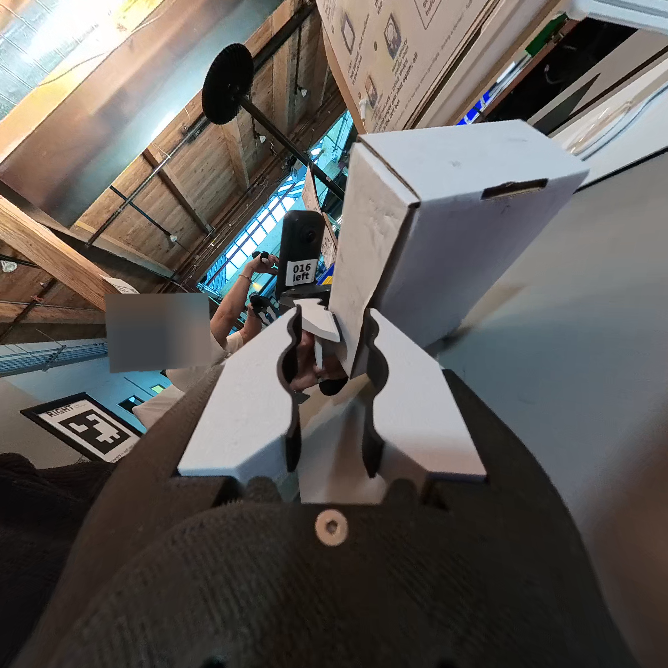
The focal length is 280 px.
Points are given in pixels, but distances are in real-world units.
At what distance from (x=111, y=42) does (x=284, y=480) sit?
2.964m

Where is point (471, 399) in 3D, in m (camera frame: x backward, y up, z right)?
(-0.081, -0.019, 0.040)

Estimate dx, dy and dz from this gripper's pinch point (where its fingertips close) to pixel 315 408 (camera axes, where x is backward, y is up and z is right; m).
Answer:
(-0.289, -0.133, -0.029)

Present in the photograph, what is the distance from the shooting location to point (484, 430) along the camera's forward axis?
72 mm

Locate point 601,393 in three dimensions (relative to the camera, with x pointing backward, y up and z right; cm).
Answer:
(-12.3, -2.6, 11.8)

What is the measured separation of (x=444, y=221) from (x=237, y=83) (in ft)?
6.969

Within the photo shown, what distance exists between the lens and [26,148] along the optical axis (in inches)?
74.13

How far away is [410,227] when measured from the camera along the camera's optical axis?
0.349 feet

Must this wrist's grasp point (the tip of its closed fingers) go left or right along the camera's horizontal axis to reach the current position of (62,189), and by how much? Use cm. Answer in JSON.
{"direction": "left", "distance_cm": 191.0}

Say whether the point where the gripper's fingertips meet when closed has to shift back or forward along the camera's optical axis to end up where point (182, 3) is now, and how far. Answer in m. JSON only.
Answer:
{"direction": "forward", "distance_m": 1.858}

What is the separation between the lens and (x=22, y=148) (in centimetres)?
187.7

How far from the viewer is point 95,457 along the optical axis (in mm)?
765

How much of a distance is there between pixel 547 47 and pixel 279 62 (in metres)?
4.509

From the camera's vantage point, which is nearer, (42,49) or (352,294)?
(352,294)

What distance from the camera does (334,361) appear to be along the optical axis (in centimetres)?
27.9

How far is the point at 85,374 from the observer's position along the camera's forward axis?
171.05 inches

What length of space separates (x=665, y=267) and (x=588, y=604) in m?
0.172

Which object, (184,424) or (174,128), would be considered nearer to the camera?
(184,424)

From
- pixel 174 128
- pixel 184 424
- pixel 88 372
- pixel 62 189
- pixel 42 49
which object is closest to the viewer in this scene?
pixel 184 424

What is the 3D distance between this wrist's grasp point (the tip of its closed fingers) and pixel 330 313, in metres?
0.051

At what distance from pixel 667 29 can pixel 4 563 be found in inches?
24.60

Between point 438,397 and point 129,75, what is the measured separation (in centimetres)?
301.3

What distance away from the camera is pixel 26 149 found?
74.13 inches

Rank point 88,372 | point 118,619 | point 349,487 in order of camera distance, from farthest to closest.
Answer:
point 88,372, point 349,487, point 118,619

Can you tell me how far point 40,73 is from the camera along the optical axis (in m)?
1.494

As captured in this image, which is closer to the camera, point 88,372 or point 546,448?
point 546,448

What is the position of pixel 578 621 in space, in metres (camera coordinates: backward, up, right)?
(-0.042, -0.043, 0.037)
